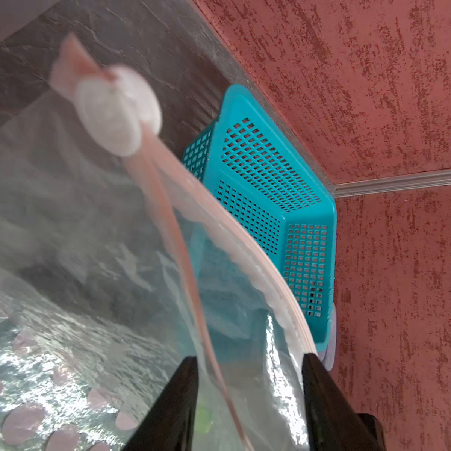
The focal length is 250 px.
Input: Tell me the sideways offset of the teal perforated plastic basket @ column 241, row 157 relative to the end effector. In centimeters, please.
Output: 1.2 cm to the left
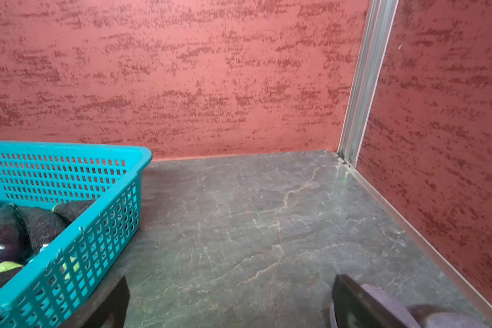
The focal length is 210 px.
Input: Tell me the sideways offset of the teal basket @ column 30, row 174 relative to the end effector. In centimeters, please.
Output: 33.6 cm to the left
